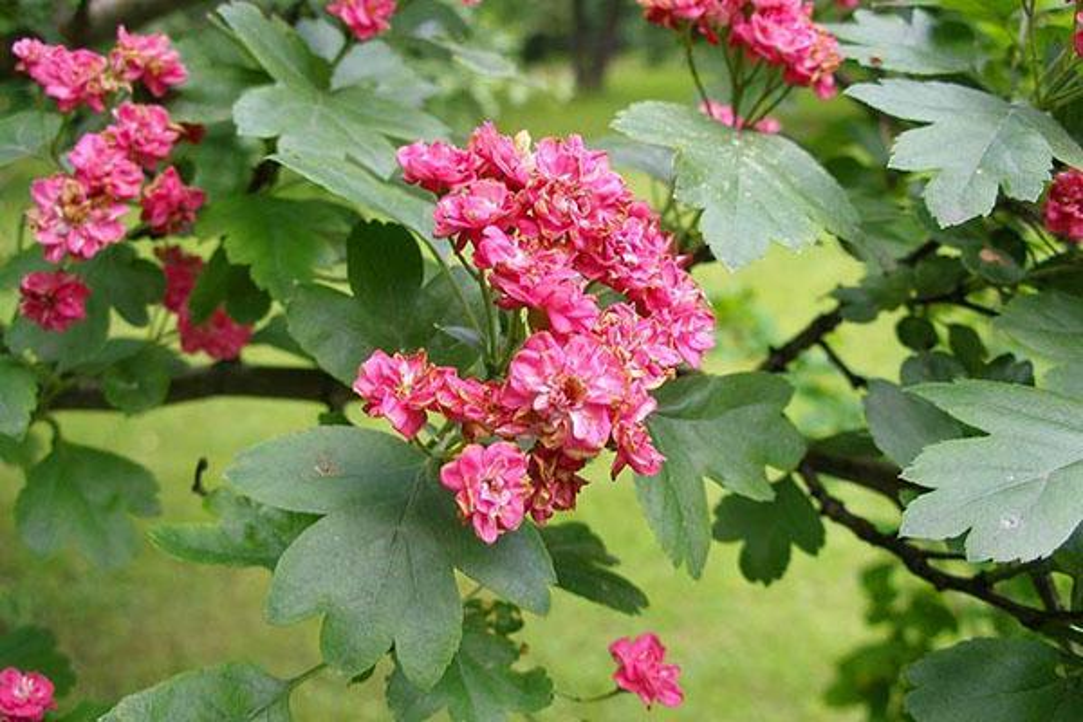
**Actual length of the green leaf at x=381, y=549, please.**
approximately 5.8 cm

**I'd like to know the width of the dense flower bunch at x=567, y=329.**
approximately 5.9 cm

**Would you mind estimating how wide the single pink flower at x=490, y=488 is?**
approximately 1.6 cm

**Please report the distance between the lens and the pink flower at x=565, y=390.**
approximately 34.2 cm

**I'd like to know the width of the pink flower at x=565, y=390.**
approximately 1.9 cm

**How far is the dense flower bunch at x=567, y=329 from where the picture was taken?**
approximately 35.3 cm

